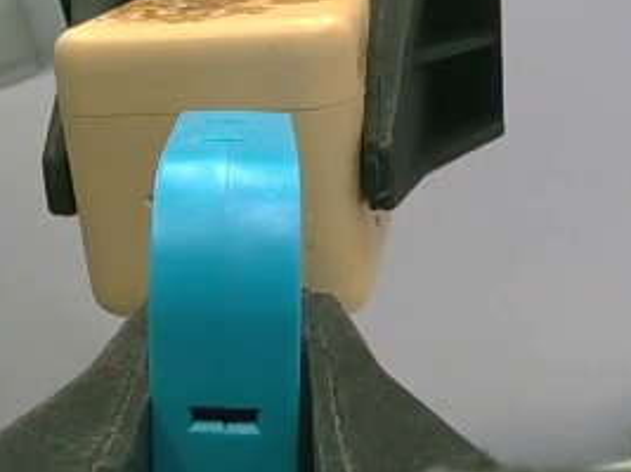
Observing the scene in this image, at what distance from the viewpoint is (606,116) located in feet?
2.774

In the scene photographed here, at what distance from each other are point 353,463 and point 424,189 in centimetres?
74.9

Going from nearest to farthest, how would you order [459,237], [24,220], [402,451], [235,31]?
[402,451] < [235,31] < [24,220] < [459,237]

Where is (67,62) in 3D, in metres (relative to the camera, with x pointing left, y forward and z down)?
(0.044, 0.162, -0.031)

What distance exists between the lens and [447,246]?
83.8 cm

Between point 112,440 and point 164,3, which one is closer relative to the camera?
point 112,440

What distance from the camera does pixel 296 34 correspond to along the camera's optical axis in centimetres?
15.3

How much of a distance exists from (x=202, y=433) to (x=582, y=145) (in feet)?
2.607

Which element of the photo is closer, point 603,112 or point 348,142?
point 348,142

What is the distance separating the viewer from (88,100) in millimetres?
163

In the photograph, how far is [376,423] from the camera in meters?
0.091

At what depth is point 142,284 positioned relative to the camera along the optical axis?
0.176 meters

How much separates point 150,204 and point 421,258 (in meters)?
0.678

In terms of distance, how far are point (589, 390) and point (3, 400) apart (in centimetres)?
53.7

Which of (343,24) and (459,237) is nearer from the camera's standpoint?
(343,24)

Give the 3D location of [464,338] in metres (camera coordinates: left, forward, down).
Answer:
(-0.136, 0.858, 0.093)

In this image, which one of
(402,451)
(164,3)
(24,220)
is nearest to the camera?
(402,451)

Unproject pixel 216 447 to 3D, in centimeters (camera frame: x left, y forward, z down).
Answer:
(1.1, 10.1, 2.3)

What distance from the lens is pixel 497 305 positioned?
85.9 centimetres

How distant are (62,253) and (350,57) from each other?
25.47 inches

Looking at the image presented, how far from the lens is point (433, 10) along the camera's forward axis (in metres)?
0.220

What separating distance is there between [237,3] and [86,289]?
63.2 cm

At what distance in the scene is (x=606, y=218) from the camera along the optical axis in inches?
34.06
